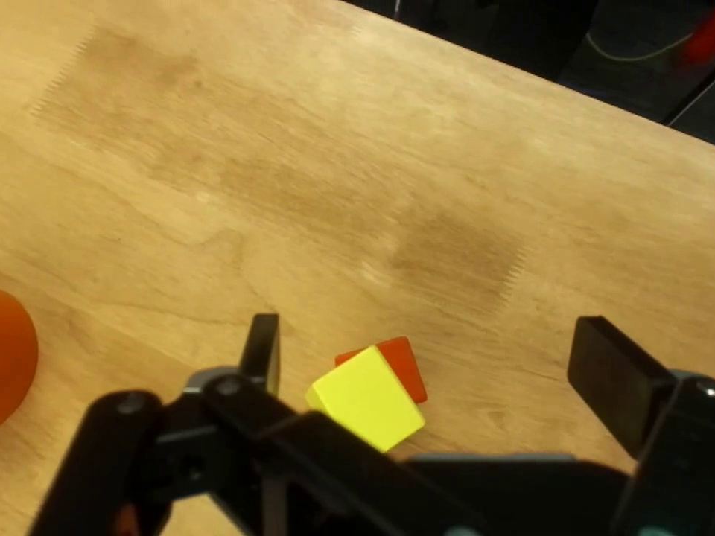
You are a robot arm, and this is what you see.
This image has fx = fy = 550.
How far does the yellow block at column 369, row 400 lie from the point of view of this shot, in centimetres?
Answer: 19.5
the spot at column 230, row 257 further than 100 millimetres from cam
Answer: Yep
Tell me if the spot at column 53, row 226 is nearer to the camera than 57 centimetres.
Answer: Yep
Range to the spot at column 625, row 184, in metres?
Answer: 0.293
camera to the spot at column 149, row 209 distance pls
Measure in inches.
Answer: 10.9
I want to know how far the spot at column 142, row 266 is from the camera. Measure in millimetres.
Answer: 269
